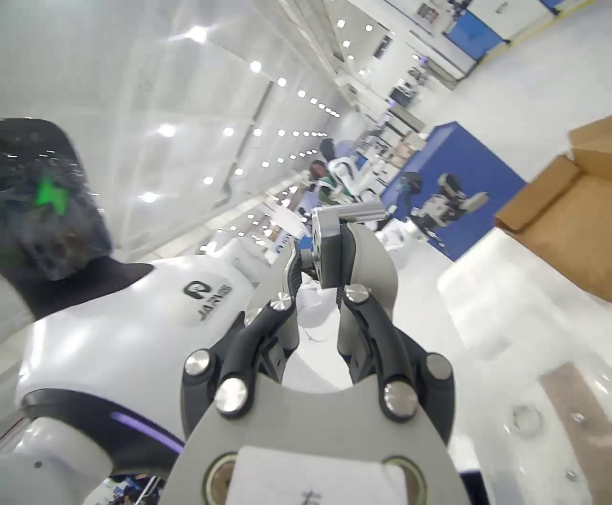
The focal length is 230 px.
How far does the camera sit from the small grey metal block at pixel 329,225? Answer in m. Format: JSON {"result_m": 0.125}
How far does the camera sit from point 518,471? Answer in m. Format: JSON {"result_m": 0.305}
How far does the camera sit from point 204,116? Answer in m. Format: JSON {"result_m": 4.403}
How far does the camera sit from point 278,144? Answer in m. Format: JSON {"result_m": 6.630}
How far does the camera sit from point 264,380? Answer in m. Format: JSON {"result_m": 0.063}
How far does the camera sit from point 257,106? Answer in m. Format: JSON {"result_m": 5.431}
